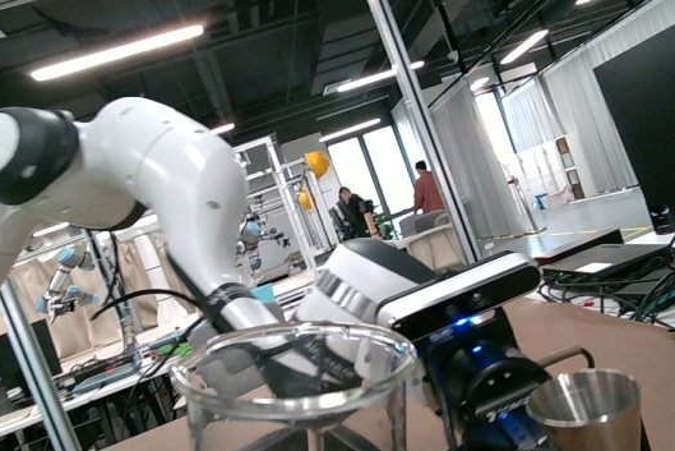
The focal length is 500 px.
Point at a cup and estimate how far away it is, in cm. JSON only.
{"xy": [296, 405], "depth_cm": 9.0}
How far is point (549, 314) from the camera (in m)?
1.02
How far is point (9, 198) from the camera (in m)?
0.49
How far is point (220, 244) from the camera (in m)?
0.47
